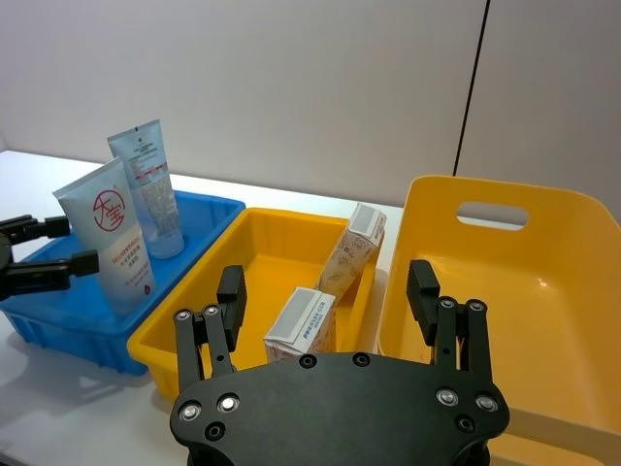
The spot at <77, 204> or the spot at <515, 424>, which one's closer?
Options: the spot at <77, 204> | the spot at <515, 424>
the spot at <515, 424>
I need the actual distance from the spot at <118, 312> to the spot at <515, 424>, not the on-screen one.
Options: 359 millimetres | 712 millimetres
359 millimetres
Range to the spot at <406, 43>?
Options: 244 millimetres | 130 millimetres | 458 millimetres
458 millimetres
